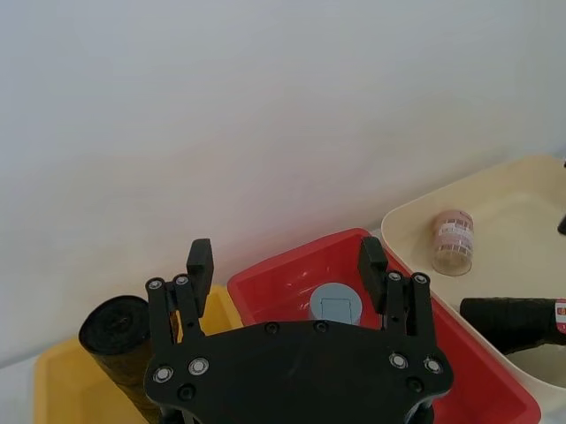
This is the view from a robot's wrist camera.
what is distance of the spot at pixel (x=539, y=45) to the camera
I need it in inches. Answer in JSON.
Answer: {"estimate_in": 17.8}
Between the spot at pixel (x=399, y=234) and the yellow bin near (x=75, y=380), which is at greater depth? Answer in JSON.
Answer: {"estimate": "spot at pixel (x=399, y=234)"}
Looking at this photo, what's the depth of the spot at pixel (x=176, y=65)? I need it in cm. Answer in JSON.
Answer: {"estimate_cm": 27.6}
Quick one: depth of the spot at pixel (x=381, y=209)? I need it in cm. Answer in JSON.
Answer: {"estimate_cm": 50.4}
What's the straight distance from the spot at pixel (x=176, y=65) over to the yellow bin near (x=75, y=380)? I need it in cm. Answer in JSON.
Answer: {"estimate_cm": 31.8}
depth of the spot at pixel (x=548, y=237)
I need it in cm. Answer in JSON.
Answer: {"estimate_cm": 50.8}
